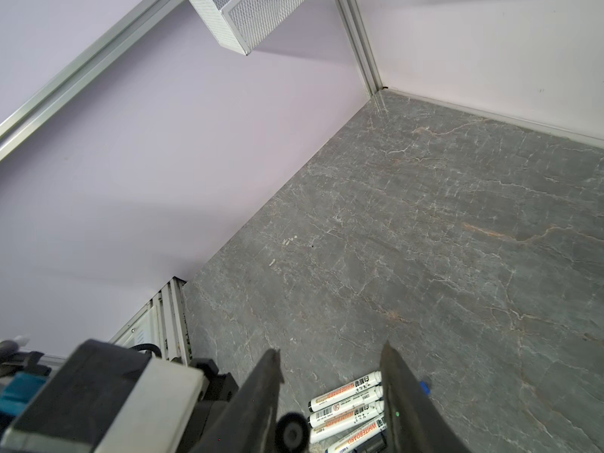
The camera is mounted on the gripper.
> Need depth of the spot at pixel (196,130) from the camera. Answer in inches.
Roughly 21.7in from the viewpoint.
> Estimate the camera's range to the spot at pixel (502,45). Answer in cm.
The camera is 35.5cm from the spot at pixel (502,45).
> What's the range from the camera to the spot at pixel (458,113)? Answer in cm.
Roughly 46.7cm.
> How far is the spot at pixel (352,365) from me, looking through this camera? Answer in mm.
The depth is 358mm.
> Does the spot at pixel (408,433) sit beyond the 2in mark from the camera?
Yes.
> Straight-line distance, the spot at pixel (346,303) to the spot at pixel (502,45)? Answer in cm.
That's roughly 45.2cm.
